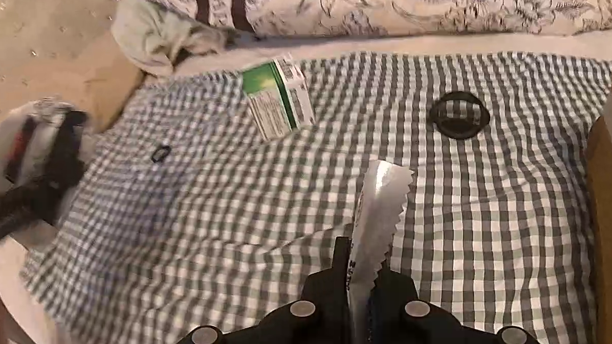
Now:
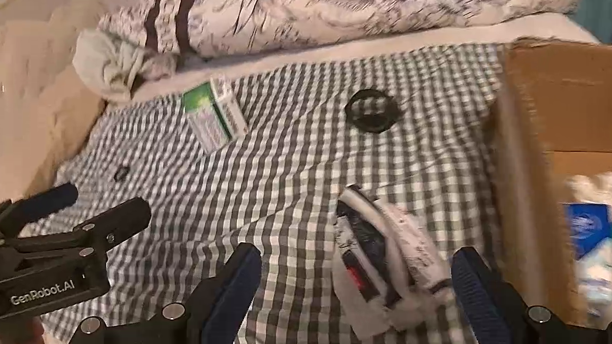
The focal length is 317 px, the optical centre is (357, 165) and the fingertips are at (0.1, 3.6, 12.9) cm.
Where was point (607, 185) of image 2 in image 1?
out of view
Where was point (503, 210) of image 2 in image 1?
[599, 240]
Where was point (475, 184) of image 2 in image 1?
[568, 208]
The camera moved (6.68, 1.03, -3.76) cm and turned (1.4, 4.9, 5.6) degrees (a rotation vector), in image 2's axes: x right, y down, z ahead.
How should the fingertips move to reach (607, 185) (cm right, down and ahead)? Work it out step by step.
Match in image 1: out of view, so can't triangulate
Depth ≈ 19.3 cm
Right of the camera ≈ 19.8 cm
Down from the camera ≈ 1.6 cm
From the fingertips = (right, down, depth) - fingertips = (19.8, 1.6, 19.3) - (0.1, 3.6, 12.9) = (19.7, -2.0, 6.4) cm
Between the fingers? no
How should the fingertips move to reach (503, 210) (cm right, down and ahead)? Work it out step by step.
Match in image 1: (599, 240)
Lens distortion: too large to triangulate
Depth ≈ 25.3 cm
Right of the camera ≈ 12.7 cm
Down from the camera ≈ 3.9 cm
From the fingertips = (right, down, depth) - fingertips = (12.7, 3.9, 25.3) - (0.1, 3.6, 12.9) = (12.6, 0.3, 12.4) cm
Between the fingers? no
